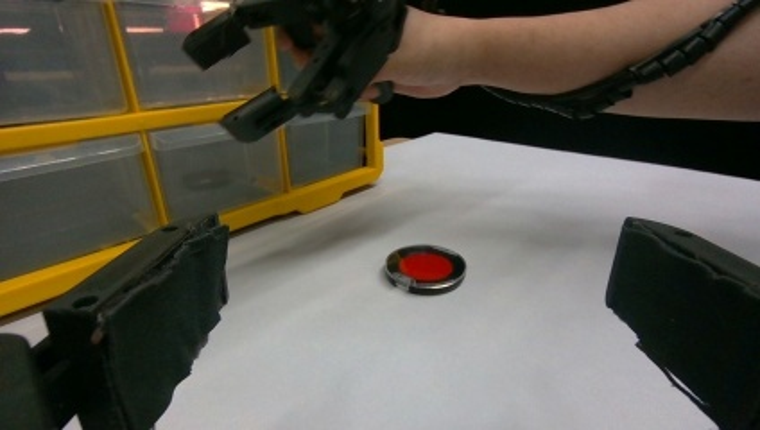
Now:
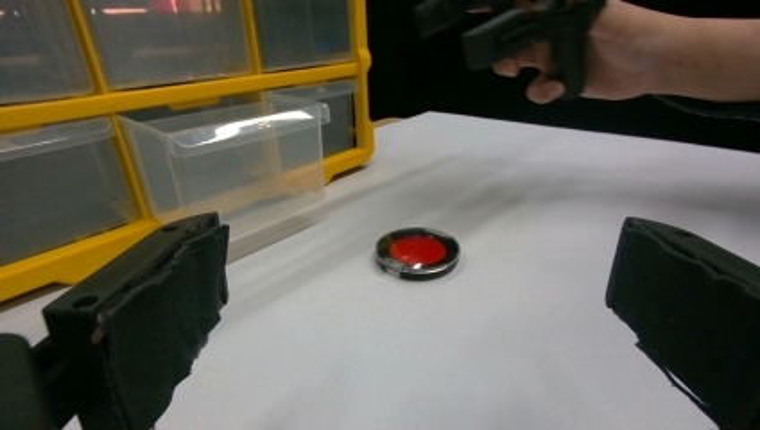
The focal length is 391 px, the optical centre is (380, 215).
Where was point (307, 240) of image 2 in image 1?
[318, 254]
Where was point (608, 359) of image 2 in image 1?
[608, 373]
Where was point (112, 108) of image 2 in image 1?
[142, 126]
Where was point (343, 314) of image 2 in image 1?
[353, 325]
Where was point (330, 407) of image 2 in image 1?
[342, 412]
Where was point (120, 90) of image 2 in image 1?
[151, 109]
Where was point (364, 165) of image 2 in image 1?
[374, 183]
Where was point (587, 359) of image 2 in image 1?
[587, 372]
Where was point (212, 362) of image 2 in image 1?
[229, 367]
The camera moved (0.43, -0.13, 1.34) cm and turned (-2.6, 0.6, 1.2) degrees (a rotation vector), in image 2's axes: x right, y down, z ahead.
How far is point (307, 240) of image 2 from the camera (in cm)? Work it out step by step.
In image 1: (318, 254)
Lens distortion: small
With the camera's turn undone = (318, 254) rotated by (2.6, -0.6, -1.2) degrees = (315, 238)
Shift in x = 315 − 307 = 8 px, too small to triangulate
Depth ≈ 31.5 cm
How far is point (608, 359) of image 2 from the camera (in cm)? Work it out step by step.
In image 1: (608, 373)
Lens distortion: small
With the camera's turn undone = (608, 373) rotated by (2.6, -0.6, -1.2) degrees = (602, 347)
Shift in y = 347 − 359 = -12 px
Pixels from centre = 347 − 215 = 132 px
Depth = (focal length × move down − pixels from centre × move ahead) ÷ shift = (391 × (-0.13) − 132 × 1.34) ÷ (-12) = (-50.83 − 176.88) ÷ (-12) = -227.71 ÷ (-12) = 19.0 cm
